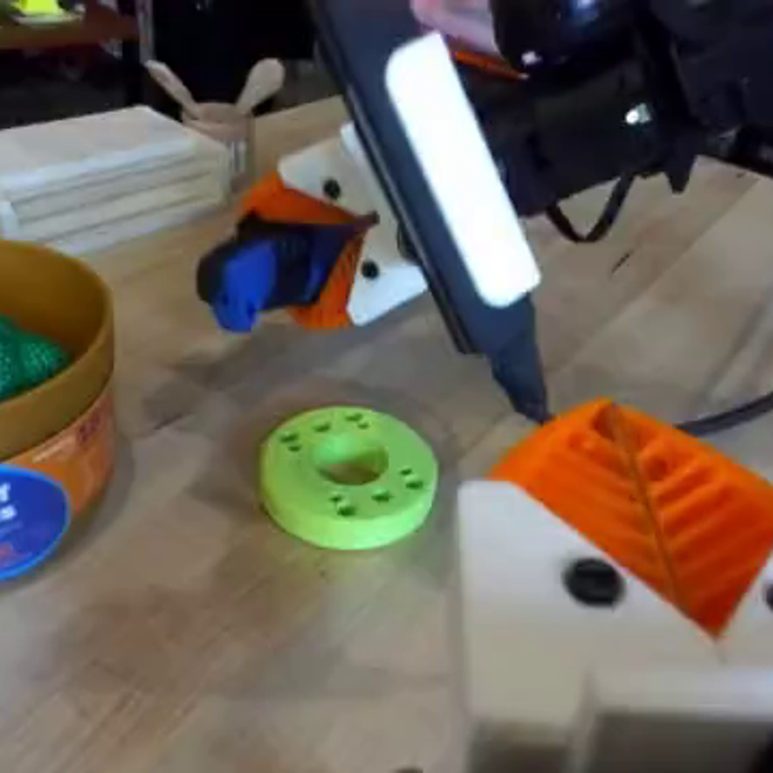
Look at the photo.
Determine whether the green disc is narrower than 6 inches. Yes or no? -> yes
